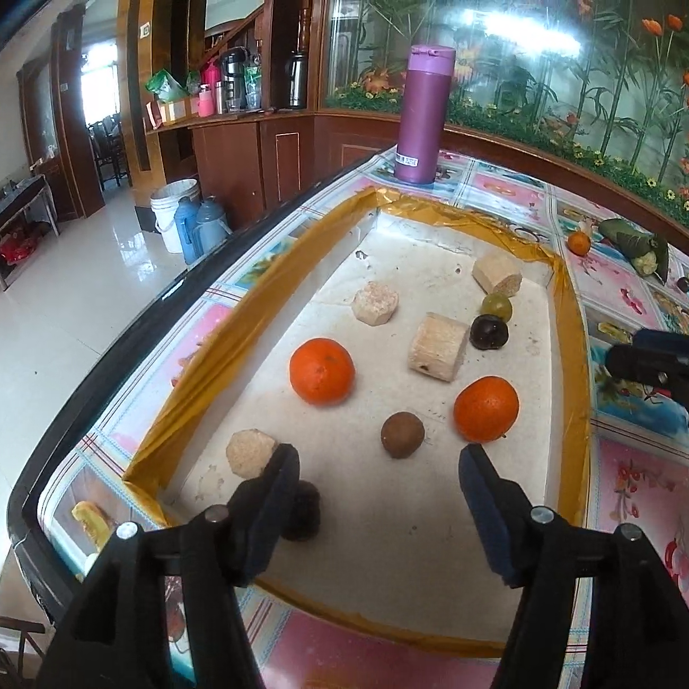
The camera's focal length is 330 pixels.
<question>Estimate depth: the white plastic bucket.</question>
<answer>126.8 cm</answer>
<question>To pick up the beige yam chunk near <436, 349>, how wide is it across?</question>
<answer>2.9 cm</answer>
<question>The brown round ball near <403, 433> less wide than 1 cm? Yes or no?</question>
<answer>no</answer>
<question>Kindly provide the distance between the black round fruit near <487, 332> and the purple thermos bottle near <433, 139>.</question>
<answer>33.7 cm</answer>
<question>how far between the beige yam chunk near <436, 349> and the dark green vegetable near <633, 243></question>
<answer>43.1 cm</answer>
